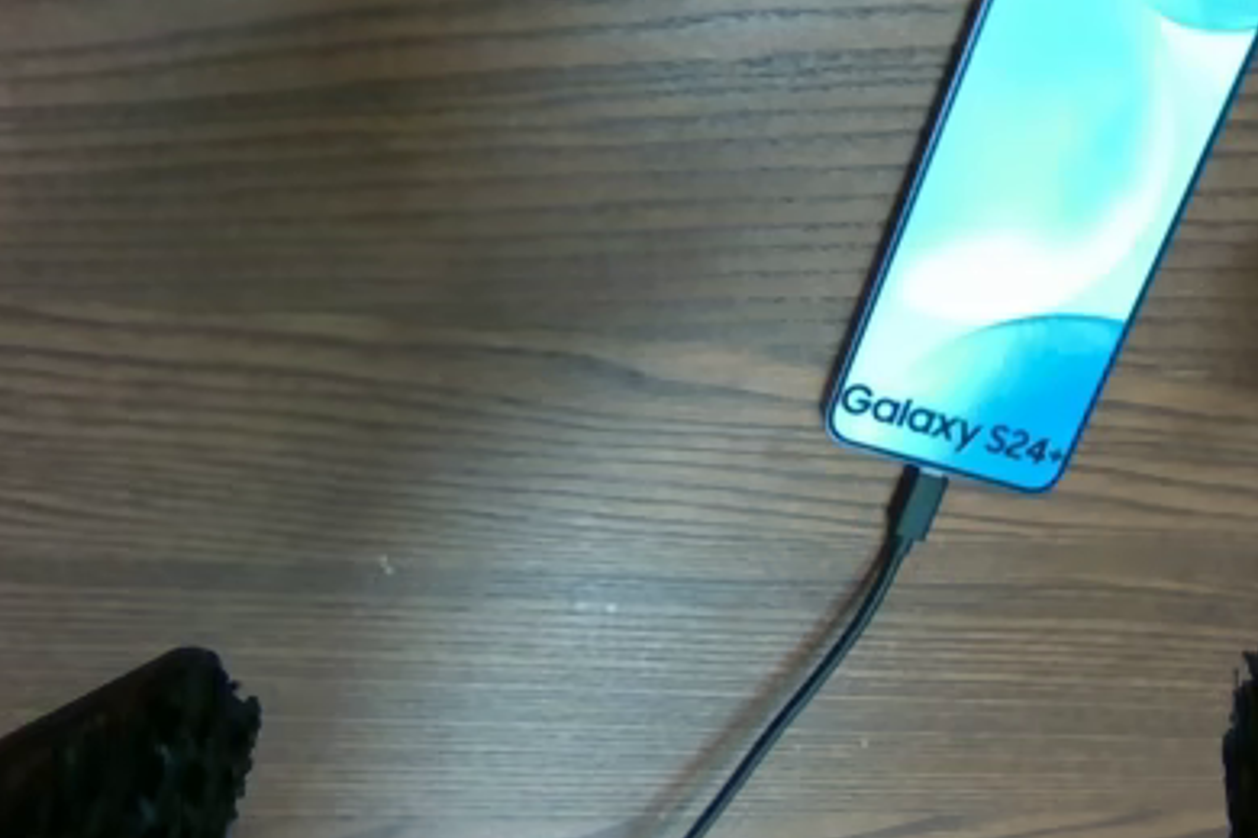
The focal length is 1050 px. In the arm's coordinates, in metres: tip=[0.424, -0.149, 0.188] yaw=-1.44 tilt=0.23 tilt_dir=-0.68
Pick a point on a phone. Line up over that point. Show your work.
Phone: at (1124, 11)
Where the gripper would land: (628, 249)
Offset right in the image ≈ 0.130 m
Offset up in the image ≈ 0.063 m
Image right, in the arm's axes = (cos(yaw), sin(yaw)) = (cos(-1.44), sin(-1.44)) = (0.130, -0.991)
Image up, in the arm's axes = (-sin(yaw), cos(yaw)) = (0.991, 0.130)
Move = offset right * image right + offset up * image up = 0.130 * (0.130, -0.991) + 0.063 * (0.991, 0.130) = (0.079, -0.121) m
New position = tip + move = (0.424, -0.149) + (0.079, -0.121) = (0.503, -0.270) m
Length of the move = sqrt(0.079^2 + (-0.121)^2) = 0.145 m
Lined up to begin with (within 0.02 m)? 0.145 >= 0.02, so no
